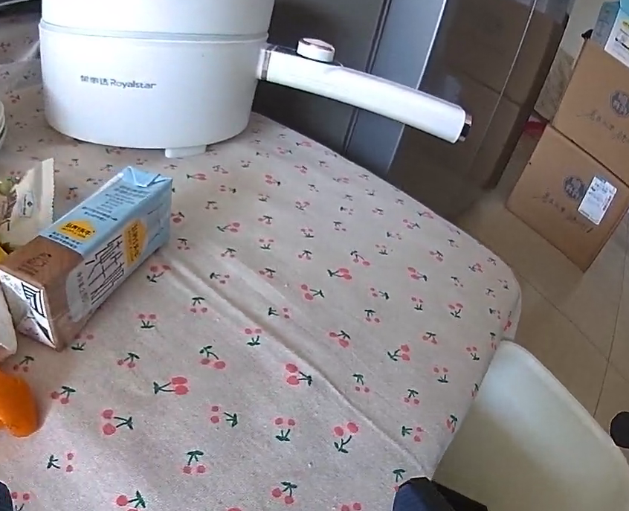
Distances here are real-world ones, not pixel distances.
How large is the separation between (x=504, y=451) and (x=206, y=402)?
0.38 meters

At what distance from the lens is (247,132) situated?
481 mm

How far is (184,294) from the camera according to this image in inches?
10.39

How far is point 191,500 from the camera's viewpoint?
168 millimetres

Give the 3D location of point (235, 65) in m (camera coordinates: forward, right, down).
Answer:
(0.378, -0.060, -0.171)

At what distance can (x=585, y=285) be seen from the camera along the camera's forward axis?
115.4 centimetres

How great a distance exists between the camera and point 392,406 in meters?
0.24

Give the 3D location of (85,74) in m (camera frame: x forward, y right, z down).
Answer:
(0.326, -0.177, -0.161)

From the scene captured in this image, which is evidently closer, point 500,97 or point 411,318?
point 411,318

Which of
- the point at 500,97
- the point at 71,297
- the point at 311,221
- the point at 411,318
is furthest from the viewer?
the point at 500,97

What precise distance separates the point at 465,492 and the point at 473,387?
0.31m

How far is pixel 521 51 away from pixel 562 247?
651mm

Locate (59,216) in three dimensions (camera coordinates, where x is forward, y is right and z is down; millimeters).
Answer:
(286, -176, -34)

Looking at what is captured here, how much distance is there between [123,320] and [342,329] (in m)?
0.13

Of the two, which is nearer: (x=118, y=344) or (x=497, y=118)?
(x=118, y=344)

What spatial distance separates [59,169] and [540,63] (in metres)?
1.24

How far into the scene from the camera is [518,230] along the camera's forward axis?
1.24 metres

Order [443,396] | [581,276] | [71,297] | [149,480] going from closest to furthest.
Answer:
[149,480] → [71,297] → [443,396] → [581,276]

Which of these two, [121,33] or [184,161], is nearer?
[121,33]

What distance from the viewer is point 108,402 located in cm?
19.2

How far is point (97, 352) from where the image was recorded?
212 millimetres

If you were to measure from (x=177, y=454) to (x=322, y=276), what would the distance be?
0.540 ft

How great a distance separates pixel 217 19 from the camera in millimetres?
335
